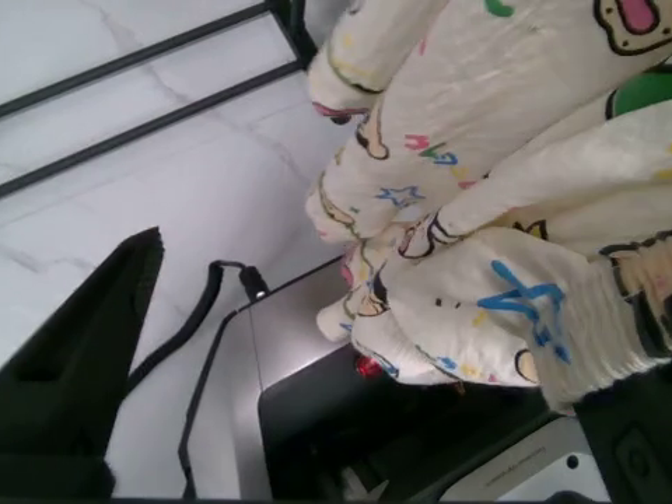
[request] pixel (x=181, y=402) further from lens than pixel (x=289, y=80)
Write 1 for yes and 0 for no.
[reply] 0
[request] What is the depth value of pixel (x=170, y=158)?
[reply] 31.0 inches.
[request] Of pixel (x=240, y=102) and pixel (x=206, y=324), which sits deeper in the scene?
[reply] Pixel (x=240, y=102).
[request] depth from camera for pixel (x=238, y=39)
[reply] 34.1 inches.
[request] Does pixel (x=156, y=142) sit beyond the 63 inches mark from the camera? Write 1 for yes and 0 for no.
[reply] 0
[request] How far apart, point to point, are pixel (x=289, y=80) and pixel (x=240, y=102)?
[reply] 4.1 inches.
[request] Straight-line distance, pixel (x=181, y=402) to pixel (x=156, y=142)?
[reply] 17.8 inches.
